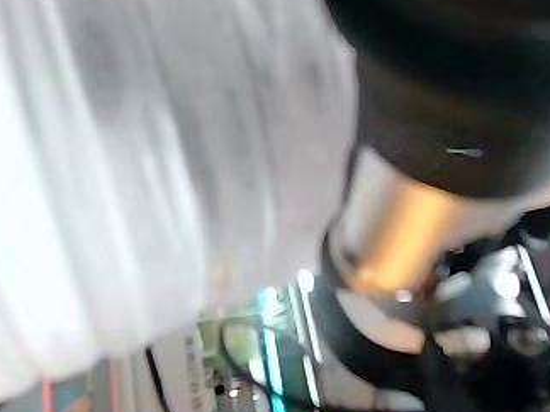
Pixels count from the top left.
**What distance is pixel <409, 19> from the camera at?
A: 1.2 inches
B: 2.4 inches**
B: 2.4 inches

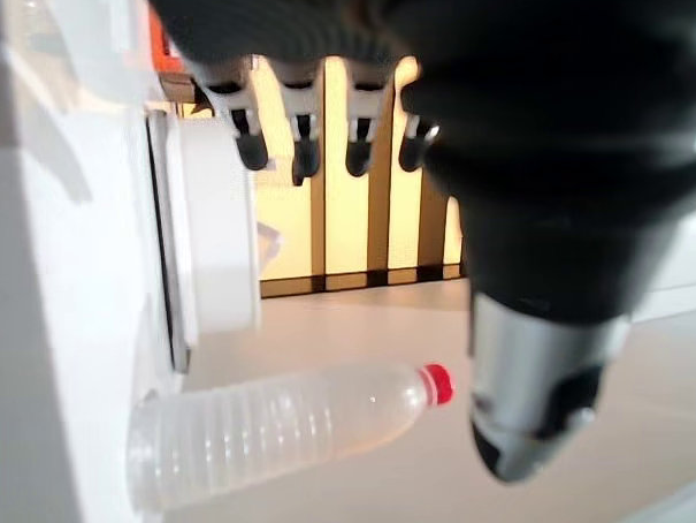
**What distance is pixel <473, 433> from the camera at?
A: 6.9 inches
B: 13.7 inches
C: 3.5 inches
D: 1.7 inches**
C: 3.5 inches

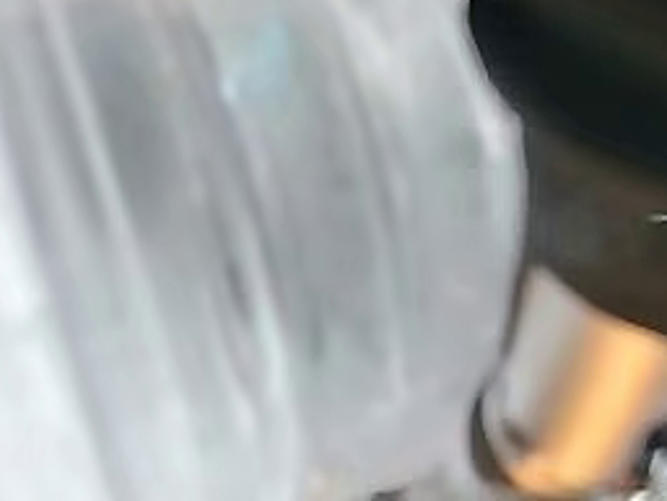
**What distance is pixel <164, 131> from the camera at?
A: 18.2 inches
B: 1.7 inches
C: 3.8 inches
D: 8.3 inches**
C: 3.8 inches

